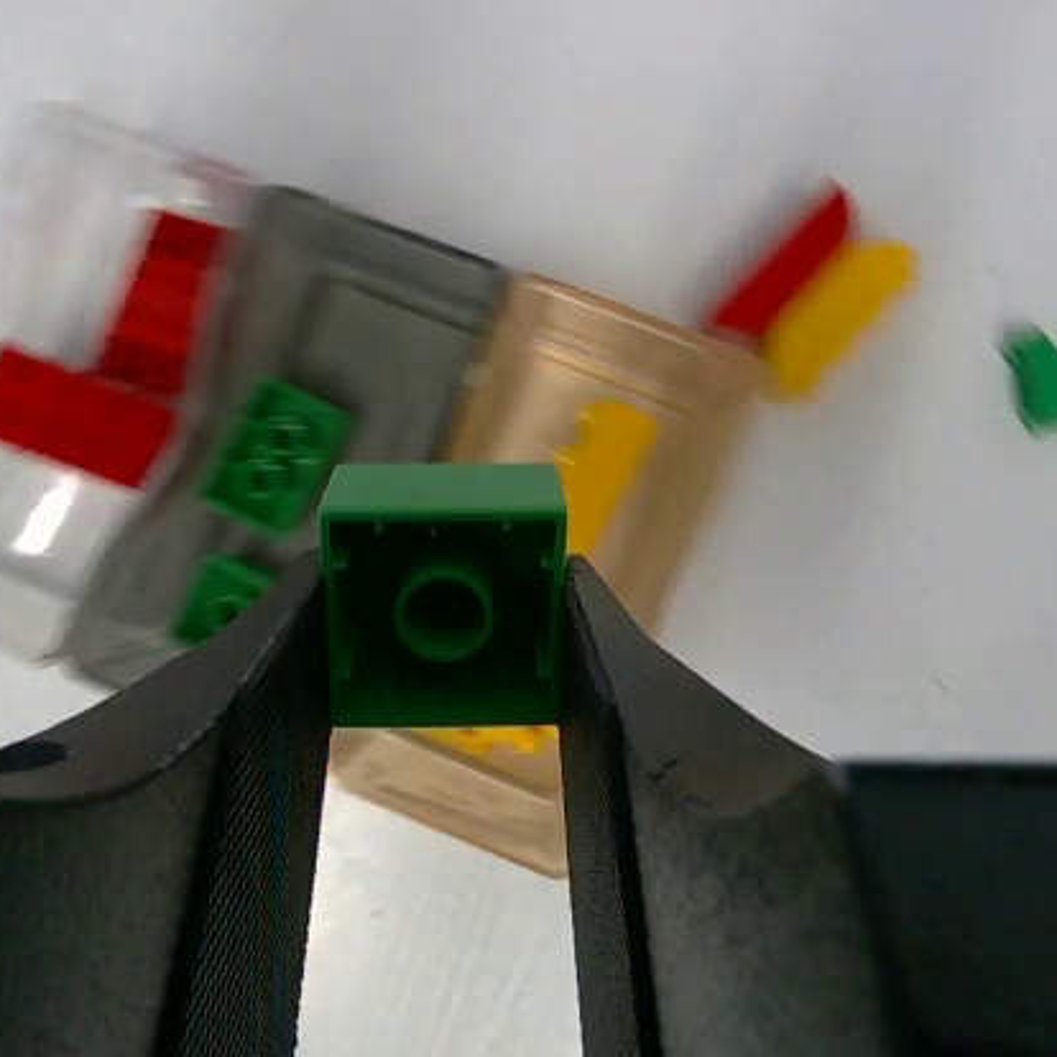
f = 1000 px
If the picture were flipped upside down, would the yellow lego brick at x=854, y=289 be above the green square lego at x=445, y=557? no
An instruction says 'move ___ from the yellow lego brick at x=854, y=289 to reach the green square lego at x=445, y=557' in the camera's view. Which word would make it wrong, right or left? right
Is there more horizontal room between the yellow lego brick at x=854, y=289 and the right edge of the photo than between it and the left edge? no
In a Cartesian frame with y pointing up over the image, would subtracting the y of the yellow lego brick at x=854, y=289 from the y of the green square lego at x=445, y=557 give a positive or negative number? negative
